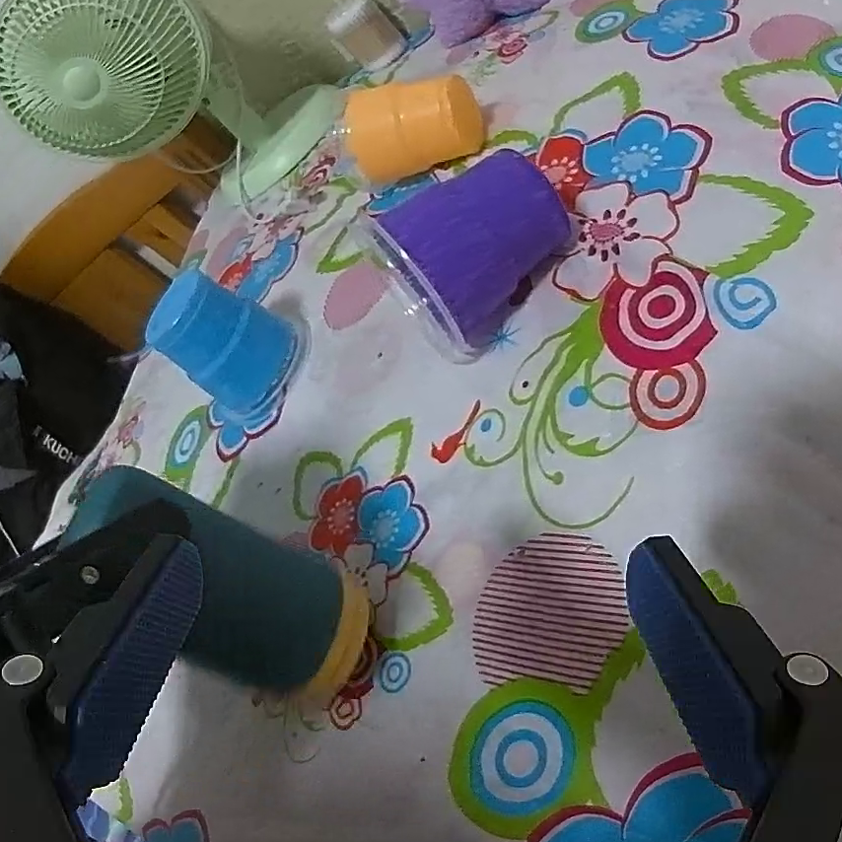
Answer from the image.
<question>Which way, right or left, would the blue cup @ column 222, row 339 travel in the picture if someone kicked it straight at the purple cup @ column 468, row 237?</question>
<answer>Right</answer>
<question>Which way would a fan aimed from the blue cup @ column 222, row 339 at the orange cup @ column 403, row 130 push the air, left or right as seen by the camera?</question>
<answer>Right</answer>
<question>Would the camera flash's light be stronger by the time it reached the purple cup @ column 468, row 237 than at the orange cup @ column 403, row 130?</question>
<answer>Yes</answer>
